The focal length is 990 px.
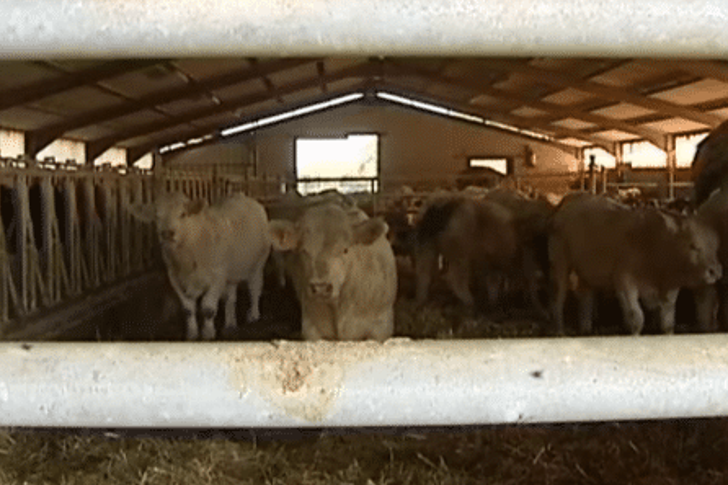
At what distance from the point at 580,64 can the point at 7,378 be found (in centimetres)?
1926

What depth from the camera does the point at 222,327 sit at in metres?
10.1

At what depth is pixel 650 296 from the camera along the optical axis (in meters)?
8.31

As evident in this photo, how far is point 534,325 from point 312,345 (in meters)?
8.34

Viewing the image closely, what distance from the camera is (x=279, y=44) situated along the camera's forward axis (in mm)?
1165

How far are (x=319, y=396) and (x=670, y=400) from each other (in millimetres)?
418

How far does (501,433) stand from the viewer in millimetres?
4323

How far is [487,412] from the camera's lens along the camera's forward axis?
1.18m

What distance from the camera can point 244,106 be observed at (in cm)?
2690

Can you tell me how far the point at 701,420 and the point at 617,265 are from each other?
4.04 m

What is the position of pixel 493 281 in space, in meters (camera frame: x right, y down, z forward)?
(1.50, 0.45, 11.47)

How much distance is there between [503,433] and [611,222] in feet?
15.7

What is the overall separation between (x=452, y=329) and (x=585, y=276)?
1.32 metres

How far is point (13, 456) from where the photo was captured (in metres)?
4.03

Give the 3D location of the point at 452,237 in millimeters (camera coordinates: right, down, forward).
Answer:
(989, -55, 11028)

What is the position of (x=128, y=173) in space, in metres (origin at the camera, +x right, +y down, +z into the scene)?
(-3.54, -1.03, 15.02)

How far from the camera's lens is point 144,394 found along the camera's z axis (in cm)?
117

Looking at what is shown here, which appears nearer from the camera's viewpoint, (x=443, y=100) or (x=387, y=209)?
(x=387, y=209)

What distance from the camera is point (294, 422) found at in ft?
3.94

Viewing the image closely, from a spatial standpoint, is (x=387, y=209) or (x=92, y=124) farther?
(x=92, y=124)

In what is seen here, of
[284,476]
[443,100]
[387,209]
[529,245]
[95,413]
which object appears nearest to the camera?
[95,413]

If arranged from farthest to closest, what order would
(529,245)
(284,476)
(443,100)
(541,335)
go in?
(443,100) → (529,245) → (541,335) → (284,476)

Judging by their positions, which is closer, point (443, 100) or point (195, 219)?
point (195, 219)
